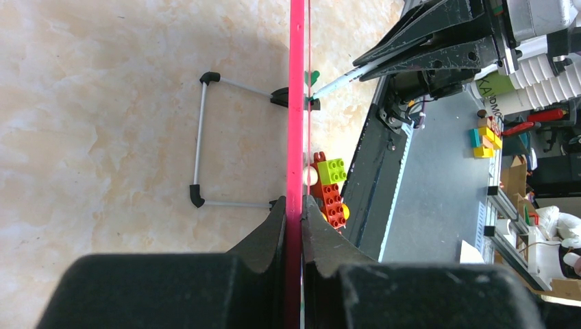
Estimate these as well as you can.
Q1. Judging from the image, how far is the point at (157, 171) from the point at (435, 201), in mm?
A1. 567

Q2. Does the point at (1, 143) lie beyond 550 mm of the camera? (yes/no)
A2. No.

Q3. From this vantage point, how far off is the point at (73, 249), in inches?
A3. 9.9

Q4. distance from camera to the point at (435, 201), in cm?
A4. 64.3

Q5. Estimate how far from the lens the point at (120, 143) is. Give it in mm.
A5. 284

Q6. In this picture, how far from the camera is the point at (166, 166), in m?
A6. 0.308

